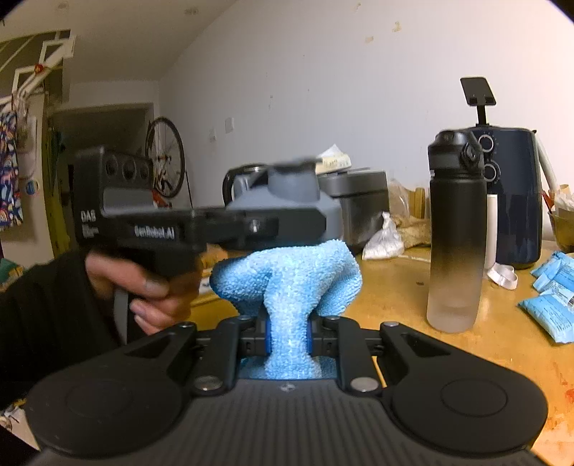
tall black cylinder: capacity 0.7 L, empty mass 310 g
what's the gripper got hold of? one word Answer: Cloth
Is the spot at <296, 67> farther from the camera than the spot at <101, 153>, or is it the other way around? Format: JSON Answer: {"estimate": "spot at <296, 67>"}
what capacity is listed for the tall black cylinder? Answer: Its listed capacity is 0.7 L.
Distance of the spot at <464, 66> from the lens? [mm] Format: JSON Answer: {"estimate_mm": 631}
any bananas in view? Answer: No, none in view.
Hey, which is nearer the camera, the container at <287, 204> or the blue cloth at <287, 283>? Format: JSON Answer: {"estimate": "blue cloth"}
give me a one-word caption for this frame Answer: Grasping
